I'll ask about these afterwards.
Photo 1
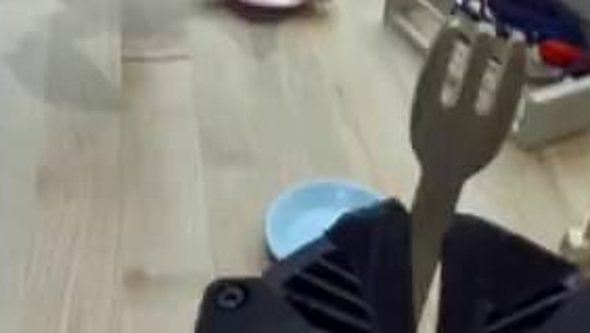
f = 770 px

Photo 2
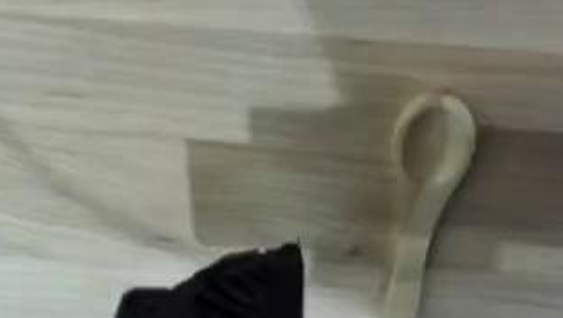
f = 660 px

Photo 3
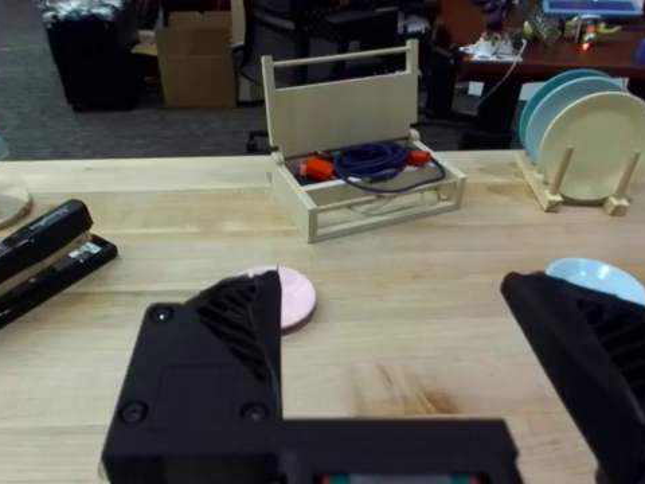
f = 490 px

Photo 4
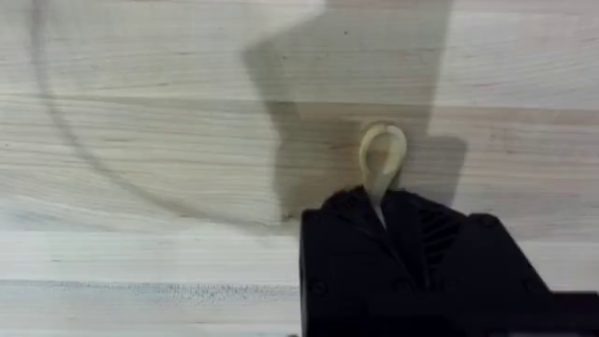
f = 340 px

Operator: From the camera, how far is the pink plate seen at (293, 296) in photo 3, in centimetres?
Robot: Close to 42.0 cm.
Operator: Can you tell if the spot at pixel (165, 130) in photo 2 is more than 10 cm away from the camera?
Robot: yep
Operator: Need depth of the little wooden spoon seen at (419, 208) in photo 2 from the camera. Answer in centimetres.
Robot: 21.6 cm, roughly.
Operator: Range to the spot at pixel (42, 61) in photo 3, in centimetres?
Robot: It's about 370.8 cm away.
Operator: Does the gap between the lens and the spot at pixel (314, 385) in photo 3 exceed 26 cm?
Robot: yep
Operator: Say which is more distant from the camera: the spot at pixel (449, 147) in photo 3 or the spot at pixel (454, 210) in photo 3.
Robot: The spot at pixel (449, 147) in photo 3 is farther.
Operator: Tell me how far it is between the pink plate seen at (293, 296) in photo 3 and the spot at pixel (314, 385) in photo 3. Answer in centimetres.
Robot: I'd say 8.8 cm.
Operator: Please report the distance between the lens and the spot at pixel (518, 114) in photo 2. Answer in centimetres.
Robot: Looks like 20.1 cm.
